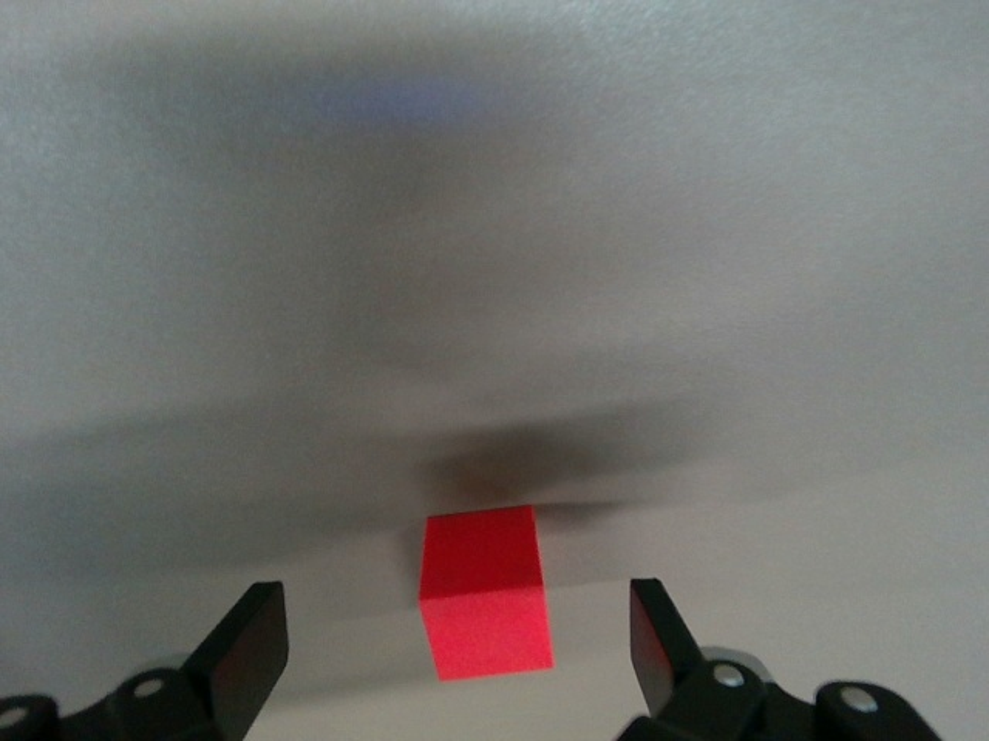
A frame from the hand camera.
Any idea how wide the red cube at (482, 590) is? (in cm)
3.5cm
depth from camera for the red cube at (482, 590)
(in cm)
16.8cm
